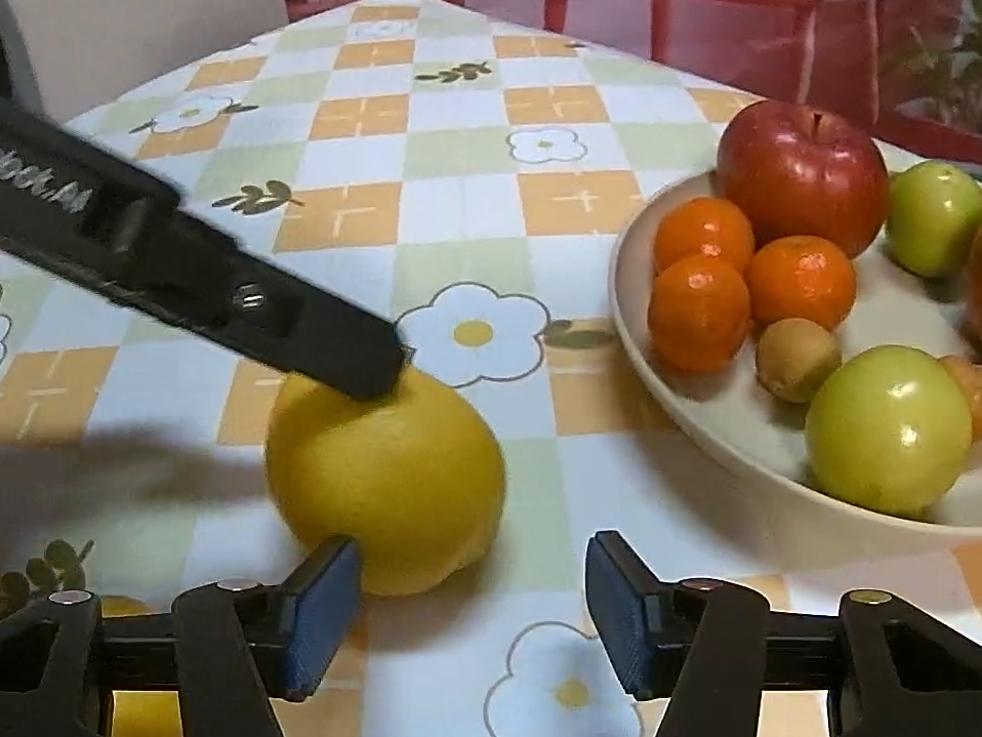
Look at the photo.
Seen from the camera, the orange fruit at (697, 303) lies at a depth of 222 millimeters.
Measured across, the lemon at (406, 475) comes to 54 millimeters.
The camera sees the plate at (981, 506) at a depth of 184 millimeters.
